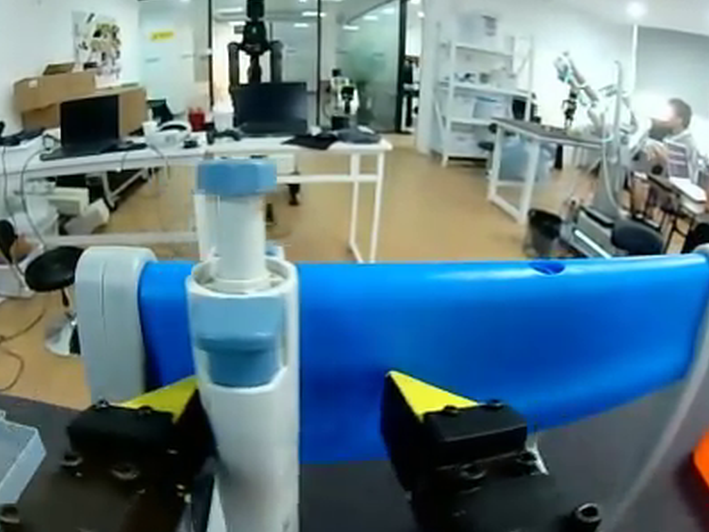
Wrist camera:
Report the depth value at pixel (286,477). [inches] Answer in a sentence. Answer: The distance from the camera to pixel (286,477) is 3.4 in.
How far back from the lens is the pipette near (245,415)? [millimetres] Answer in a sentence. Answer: Seen from the camera, the pipette near (245,415) lies at a depth of 73 mm.
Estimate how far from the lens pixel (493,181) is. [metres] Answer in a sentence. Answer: Pixel (493,181) appears at a camera distance of 3.208 m.
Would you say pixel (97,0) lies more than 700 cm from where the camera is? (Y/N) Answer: N
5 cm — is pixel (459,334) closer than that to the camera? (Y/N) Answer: N
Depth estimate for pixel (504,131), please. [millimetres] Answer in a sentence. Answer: The estimated depth of pixel (504,131) from the camera is 3157 mm.
